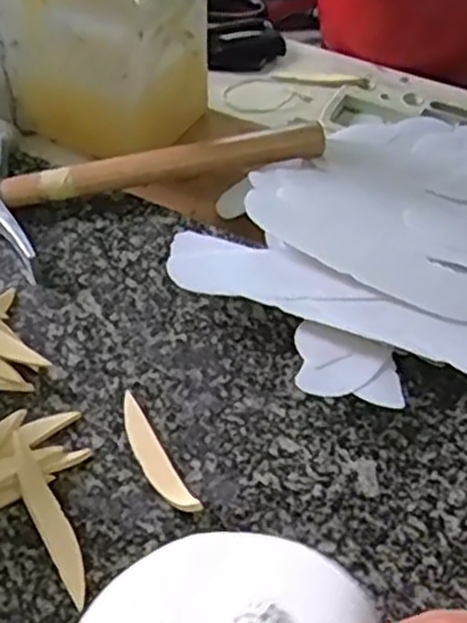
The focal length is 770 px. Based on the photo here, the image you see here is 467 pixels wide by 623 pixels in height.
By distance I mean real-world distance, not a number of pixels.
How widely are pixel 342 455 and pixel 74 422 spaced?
0.477 ft

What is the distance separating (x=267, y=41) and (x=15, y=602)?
0.506 m

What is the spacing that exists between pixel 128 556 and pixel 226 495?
0.186 ft

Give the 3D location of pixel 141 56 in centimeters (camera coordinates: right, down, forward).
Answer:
(-6.1, -16.8, 50.9)

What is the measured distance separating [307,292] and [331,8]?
1.230ft

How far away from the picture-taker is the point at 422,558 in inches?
14.28

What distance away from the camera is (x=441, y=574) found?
0.358 m

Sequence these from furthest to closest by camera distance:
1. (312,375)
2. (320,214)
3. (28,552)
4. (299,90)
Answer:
(299,90), (320,214), (312,375), (28,552)

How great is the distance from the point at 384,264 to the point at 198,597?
22.3 cm

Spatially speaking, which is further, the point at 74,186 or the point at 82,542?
the point at 74,186

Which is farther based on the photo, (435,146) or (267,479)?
(435,146)

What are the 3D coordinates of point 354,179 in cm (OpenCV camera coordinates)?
(8.1, -8.8, 51.0)

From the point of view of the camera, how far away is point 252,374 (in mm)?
436

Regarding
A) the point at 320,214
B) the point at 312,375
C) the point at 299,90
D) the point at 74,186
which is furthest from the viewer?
the point at 299,90

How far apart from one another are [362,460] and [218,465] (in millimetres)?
76

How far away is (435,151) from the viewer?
1.861 feet

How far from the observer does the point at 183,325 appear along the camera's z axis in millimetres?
460

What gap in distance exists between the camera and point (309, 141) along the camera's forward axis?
20.97 inches

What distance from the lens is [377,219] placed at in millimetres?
478

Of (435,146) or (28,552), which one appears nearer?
(28,552)

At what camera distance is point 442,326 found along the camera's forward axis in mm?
422

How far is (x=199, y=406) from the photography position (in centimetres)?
42.2

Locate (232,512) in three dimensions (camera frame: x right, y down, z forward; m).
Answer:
(0.000, 0.100, 0.380)
